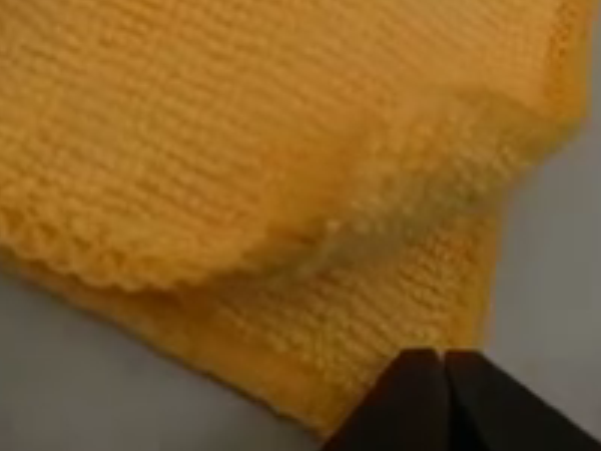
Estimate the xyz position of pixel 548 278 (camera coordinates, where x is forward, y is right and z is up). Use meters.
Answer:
(0.120, 0.031, -0.007)

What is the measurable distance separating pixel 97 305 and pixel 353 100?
0.038m

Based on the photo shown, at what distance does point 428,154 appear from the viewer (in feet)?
0.359

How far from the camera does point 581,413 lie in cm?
11.8

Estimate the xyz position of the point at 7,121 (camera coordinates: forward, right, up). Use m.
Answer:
(0.097, -0.028, 0.010)

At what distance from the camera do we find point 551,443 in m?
0.079

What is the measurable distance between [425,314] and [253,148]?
27 millimetres

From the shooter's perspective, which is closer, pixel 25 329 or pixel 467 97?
pixel 25 329

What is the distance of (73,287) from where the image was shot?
0.317 ft

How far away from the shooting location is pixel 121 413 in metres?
0.098

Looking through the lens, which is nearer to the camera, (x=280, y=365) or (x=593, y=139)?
(x=280, y=365)

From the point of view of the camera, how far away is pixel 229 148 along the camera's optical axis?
0.346 feet

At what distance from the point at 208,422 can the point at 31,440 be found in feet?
0.058

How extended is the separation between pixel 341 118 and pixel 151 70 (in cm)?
2.2

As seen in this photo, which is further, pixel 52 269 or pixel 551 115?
pixel 551 115

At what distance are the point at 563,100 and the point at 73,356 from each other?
0.069 meters

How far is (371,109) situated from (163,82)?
2.4 cm

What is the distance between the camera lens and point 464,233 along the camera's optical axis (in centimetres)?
11.6

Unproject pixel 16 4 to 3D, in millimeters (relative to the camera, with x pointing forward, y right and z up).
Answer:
(100, -28, 22)

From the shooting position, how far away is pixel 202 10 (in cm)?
10.8

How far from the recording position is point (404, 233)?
0.111 meters
